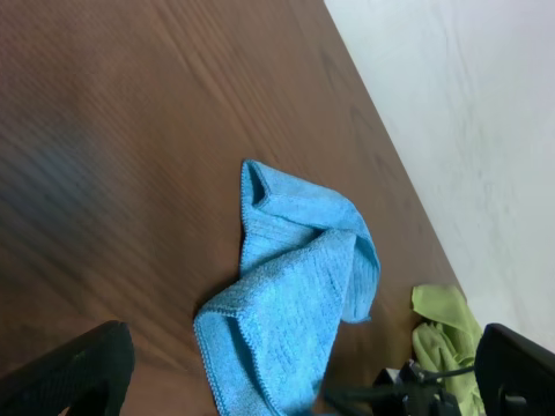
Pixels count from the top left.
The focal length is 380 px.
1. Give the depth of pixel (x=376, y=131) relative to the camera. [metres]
0.653 metres
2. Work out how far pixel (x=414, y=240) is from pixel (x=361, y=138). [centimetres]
26.0 centimetres
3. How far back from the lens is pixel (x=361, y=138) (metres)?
0.579 metres
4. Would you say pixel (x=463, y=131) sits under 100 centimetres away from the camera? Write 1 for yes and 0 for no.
1
